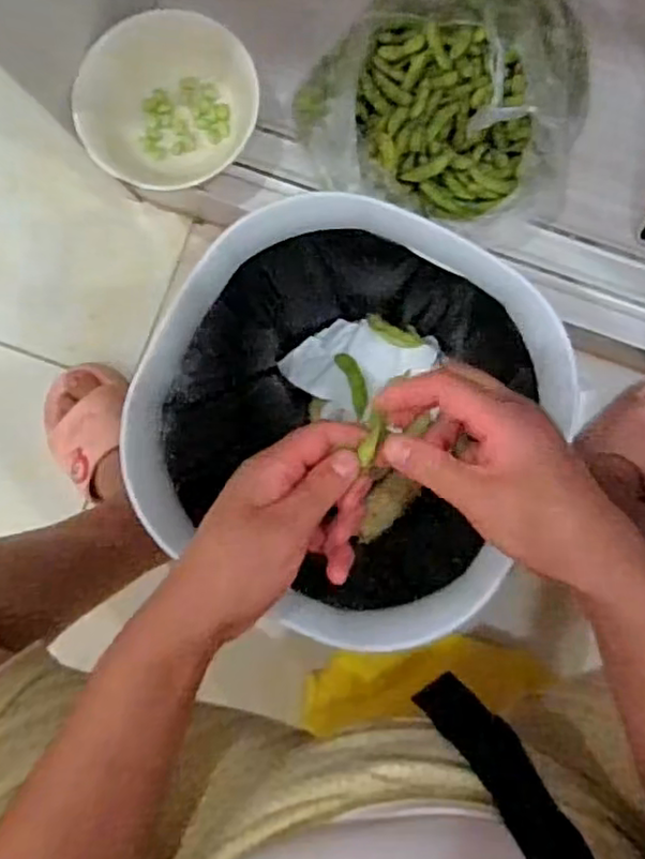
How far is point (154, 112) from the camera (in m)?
0.591
